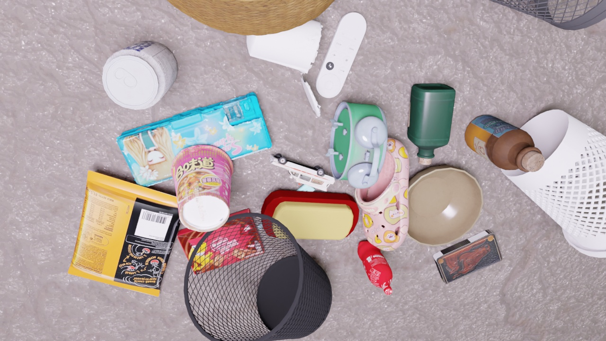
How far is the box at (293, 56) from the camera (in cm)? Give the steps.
Opposite edges: (316, 21), (317, 116)
Physical size across the view ~ 14.3 cm
Size in pixels = sqrt((317 - 316)**2 + (116 - 21)**2) = 95 px
Focal length ~ 430 px
Depth = focal length * physical size / size in pixels = 430 * 14.3 / 95 = 64.7 cm
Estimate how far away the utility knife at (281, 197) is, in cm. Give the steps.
Opposite edges: (260, 212), (313, 188)
Physical size across the view ~ 10.3 cm
Size in pixels = sqrt((313 - 260)**2 + (212 - 188)**2) = 58 px
Depth = focal length * physical size / size in pixels = 430 * 10.3 / 58 = 76.4 cm
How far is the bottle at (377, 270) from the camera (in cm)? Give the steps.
Opposite edges: (363, 240), (390, 294)
Physical size across the view ~ 10.6 cm
Size in pixels = sqrt((390 - 363)**2 + (294 - 240)**2) = 60 px
Depth = focal length * physical size / size in pixels = 430 * 10.6 / 60 = 76.0 cm
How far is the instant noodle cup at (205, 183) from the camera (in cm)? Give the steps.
Opposite edges: (202, 144), (202, 232)
Physical size across the view ~ 13.1 cm
Size in pixels = 232 - 144 = 88 px
Depth = focal length * physical size / size in pixels = 430 * 13.1 / 88 = 64.0 cm
